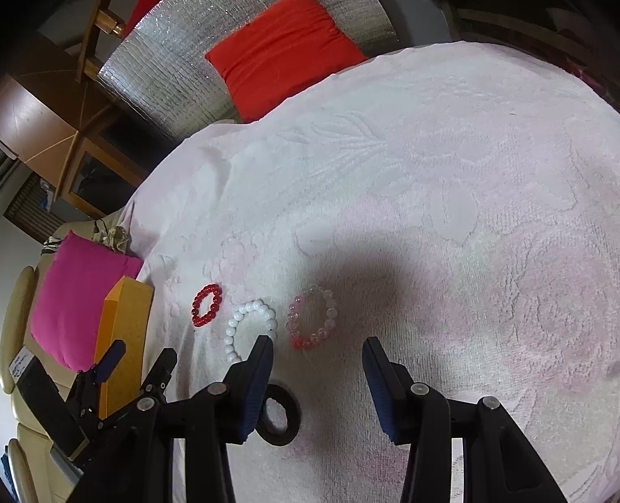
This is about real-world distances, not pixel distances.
[request] how far pixel (x=528, y=287) from pixel (x=221, y=355)
[reply] about 26.5 cm
[request] Does pixel (x=347, y=201) lie beyond 14 cm of the camera? Answer yes or no.
[reply] yes
[request] I'm trying to figure out how much farther back pixel (x=451, y=111) is than pixel (x=528, y=287). Any idea?
[reply] about 10.3 cm
[request] Find how much deeper pixel (x=204, y=298) is than pixel (x=221, y=355) in this image.
[reply] about 6.2 cm
